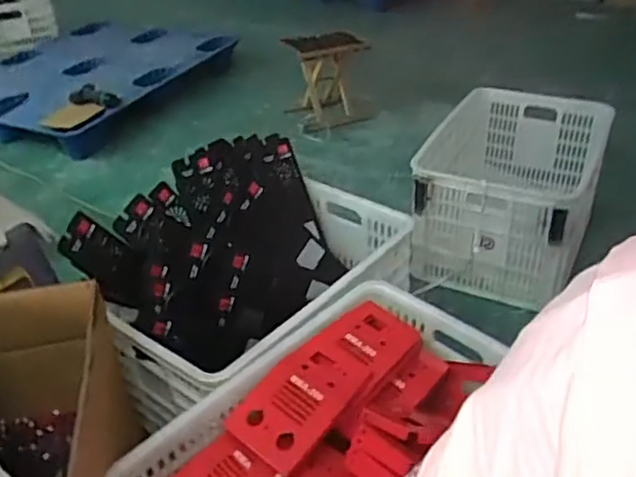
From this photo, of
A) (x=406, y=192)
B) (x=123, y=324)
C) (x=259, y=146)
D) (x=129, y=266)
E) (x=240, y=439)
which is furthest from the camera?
(x=406, y=192)

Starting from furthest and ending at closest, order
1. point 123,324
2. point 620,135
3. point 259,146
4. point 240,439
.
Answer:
point 620,135
point 259,146
point 123,324
point 240,439

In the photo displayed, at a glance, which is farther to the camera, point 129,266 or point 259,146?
point 259,146

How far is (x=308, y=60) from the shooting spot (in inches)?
95.05

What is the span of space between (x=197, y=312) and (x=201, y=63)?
158.9 centimetres

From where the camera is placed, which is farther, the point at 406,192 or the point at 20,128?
the point at 20,128

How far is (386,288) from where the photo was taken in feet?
4.136

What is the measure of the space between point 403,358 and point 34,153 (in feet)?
6.861

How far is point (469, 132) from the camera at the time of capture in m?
1.892

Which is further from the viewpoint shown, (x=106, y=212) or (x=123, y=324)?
(x=106, y=212)

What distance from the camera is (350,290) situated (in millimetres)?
1269

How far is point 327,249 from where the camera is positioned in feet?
5.098

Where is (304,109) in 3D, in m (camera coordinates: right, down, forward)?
(-0.055, -0.518, 2.623)

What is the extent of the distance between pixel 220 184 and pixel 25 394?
0.589m

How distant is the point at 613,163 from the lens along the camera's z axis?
1.957 meters

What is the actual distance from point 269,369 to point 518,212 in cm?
72.9

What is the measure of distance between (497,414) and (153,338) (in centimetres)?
101.0

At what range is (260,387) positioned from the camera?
1112 millimetres

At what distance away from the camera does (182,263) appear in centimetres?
137.4

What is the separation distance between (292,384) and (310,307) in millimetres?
197

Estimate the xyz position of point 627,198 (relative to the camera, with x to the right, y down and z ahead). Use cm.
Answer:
(94.2, -12.0, 198.4)

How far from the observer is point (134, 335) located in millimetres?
1225

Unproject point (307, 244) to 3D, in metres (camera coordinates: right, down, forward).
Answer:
(-0.024, 0.013, 1.511)
